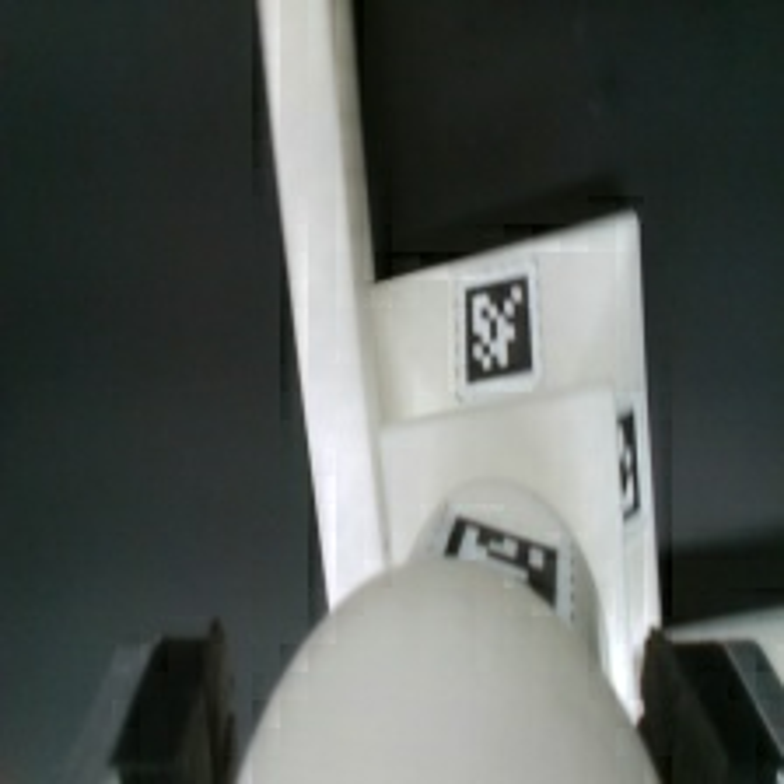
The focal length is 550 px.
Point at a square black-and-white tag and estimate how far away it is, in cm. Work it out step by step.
Location: (498, 313)
Edge pixels: (460, 330), (537, 330)
Span in pixels = 537 - 460 = 77 px
True span ≈ 2.3 cm
Depth = focal length × true span / span in pixels = 550 × 2.3 / 77 = 16.4 cm
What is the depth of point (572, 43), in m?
0.175
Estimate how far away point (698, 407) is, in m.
0.182
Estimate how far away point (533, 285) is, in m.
0.171
